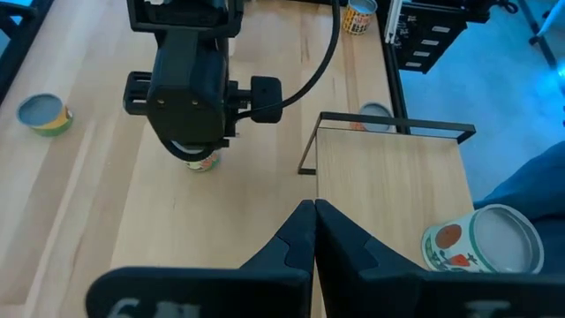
<question>More than 20 centimeters wide: is that true of the can @ (44, 114)? Reply YES or NO.</question>
<answer>NO.</answer>
<question>Camera-to-can @ (44, 114) range? Use cm.</question>
<answer>Approximately 46.1 centimeters.</answer>
